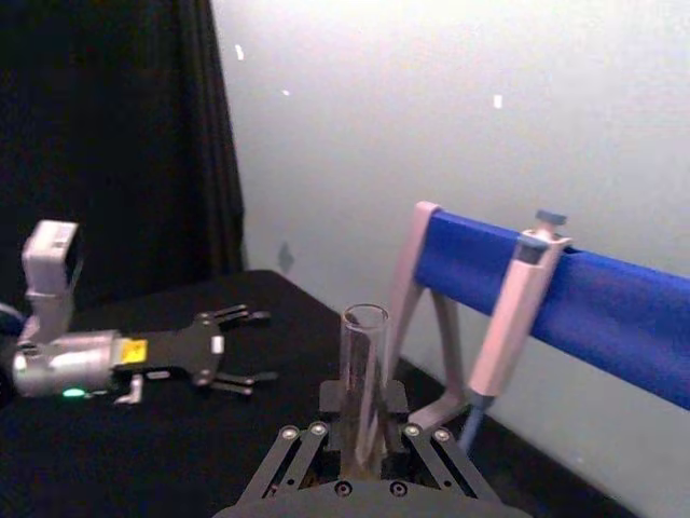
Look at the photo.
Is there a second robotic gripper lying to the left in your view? Yes, there is.
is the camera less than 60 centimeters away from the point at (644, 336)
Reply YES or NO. YES
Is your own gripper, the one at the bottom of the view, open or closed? Closed around an object
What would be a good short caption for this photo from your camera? Robot lab bench with a pipette on a blue stand
